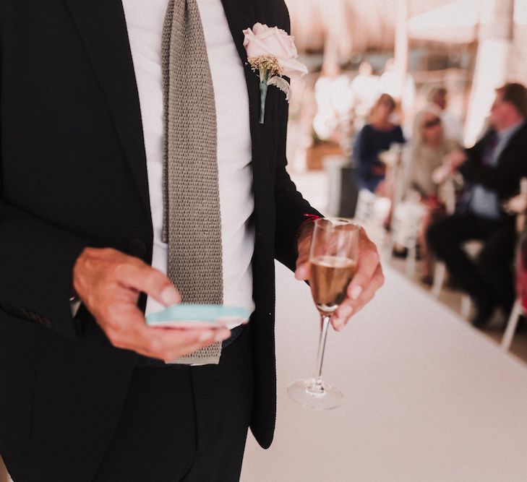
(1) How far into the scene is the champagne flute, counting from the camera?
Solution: approximately 88.9 centimetres
